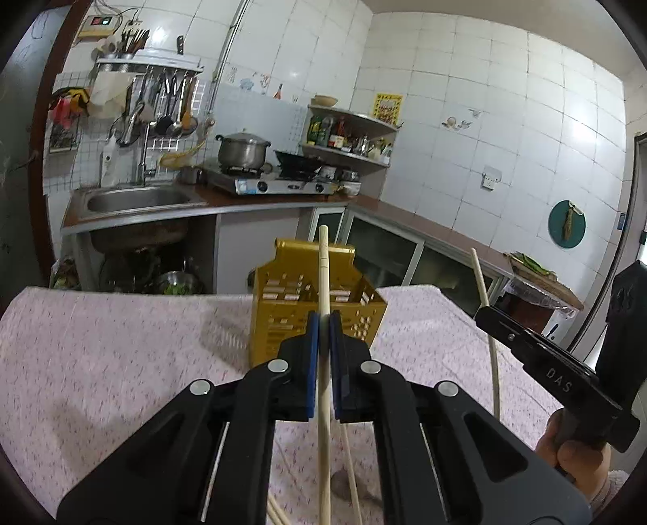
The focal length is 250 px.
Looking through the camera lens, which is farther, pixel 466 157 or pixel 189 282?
pixel 466 157

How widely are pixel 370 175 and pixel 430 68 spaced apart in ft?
3.720

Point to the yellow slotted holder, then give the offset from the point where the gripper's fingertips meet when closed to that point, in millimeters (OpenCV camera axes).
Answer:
(283, 307), offset (-40, 16, 116)

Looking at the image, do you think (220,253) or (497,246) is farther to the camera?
(497,246)

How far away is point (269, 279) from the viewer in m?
0.311

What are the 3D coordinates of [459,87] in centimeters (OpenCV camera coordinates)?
(107.0, -133.4, 139.5)

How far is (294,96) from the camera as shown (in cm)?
155.1

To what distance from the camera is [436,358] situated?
15.28 inches

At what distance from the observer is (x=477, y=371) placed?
36.4 centimetres

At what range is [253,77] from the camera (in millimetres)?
1230

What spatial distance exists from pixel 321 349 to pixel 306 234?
1.320 meters

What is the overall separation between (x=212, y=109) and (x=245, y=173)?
0.490m

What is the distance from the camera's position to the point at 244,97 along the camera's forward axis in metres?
1.268

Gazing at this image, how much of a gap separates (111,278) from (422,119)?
236.1 centimetres

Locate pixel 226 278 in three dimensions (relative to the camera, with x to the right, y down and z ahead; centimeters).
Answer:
(-46.7, 10.2, 114.0)

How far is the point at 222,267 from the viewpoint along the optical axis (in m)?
1.091

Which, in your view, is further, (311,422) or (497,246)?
(497,246)

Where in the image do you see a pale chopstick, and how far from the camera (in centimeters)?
[324, 283], 13.7 centimeters

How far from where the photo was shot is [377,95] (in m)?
1.836
